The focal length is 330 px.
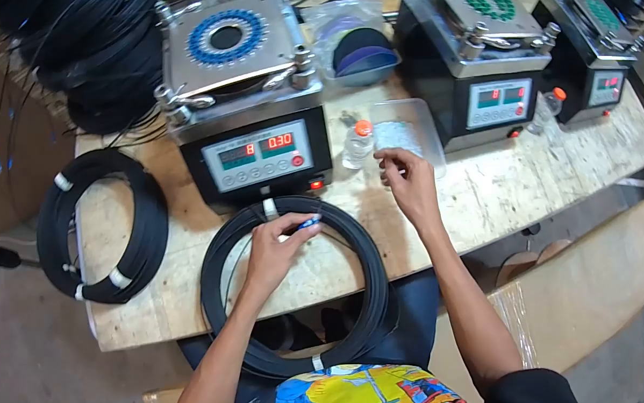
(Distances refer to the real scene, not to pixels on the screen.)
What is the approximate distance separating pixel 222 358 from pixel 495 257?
1312 mm

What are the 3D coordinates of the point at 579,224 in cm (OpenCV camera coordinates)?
(137.0, 11.2, 135.4)

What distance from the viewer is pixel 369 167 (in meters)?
0.64

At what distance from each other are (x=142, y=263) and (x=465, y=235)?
0.60 m

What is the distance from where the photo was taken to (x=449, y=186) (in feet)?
2.07

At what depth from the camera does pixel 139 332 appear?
0.54 m

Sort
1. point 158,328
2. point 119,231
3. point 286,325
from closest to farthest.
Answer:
point 158,328 → point 119,231 → point 286,325

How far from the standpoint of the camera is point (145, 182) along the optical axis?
54.6cm

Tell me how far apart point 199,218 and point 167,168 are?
0.13m

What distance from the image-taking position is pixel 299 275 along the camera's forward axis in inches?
22.93

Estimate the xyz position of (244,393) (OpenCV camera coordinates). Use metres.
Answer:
(-0.140, 0.349, 0.517)

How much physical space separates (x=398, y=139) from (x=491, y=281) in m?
1.09

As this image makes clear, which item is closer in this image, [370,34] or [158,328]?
[158,328]

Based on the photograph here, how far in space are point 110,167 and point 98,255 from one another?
19.5 cm

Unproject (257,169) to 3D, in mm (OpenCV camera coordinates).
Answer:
(-98, -50, 501)

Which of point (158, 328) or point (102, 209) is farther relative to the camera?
point (102, 209)

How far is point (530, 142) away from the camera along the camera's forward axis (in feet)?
2.14

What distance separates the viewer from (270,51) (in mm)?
400

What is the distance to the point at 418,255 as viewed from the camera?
59.0cm

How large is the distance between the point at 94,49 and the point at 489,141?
2.767 feet

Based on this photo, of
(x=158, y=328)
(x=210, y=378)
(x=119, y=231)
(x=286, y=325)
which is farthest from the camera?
(x=286, y=325)

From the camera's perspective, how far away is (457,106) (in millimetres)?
518

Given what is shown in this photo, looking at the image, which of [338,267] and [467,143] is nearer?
[338,267]
